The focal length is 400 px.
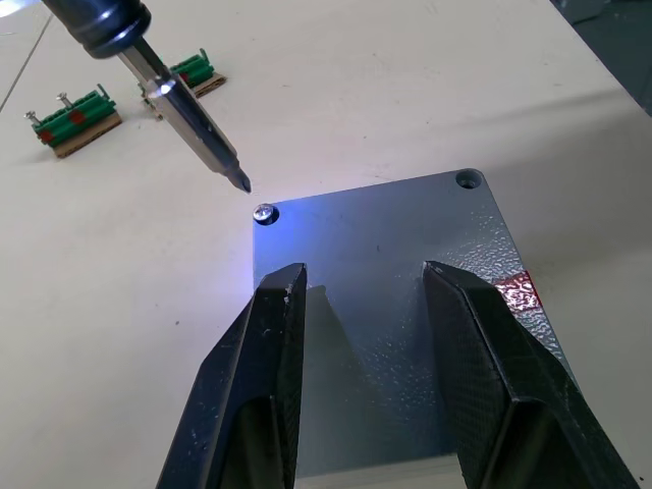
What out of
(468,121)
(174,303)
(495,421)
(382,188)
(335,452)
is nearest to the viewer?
(495,421)

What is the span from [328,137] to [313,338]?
5.64 inches

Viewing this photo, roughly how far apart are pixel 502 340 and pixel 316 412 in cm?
4.6

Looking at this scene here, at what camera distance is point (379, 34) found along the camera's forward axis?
0.859 ft

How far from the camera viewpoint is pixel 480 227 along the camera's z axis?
108mm

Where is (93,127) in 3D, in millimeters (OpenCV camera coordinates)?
(-149, -73, 253)

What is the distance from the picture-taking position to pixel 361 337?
0.098 metres

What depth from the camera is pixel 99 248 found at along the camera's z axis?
0.202 m

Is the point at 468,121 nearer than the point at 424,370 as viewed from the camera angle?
No

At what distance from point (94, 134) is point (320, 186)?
158 millimetres

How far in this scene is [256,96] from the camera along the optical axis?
24.9cm

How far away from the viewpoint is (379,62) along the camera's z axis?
246 mm

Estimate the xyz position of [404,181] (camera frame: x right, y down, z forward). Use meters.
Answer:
(0.024, -0.019, 0.125)

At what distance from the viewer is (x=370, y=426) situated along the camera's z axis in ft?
0.291

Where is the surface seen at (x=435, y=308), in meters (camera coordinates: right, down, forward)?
(0.025, 0.015, 0.093)

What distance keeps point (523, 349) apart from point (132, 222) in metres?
0.198

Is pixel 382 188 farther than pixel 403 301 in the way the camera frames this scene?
Yes

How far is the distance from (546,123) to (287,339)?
19.0cm

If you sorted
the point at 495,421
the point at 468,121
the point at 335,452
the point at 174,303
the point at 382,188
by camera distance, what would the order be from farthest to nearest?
the point at 468,121 → the point at 174,303 → the point at 382,188 → the point at 335,452 → the point at 495,421

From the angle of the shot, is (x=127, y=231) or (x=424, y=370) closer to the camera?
(x=424, y=370)

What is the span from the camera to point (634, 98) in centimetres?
19.8

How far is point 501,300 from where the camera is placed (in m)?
0.073
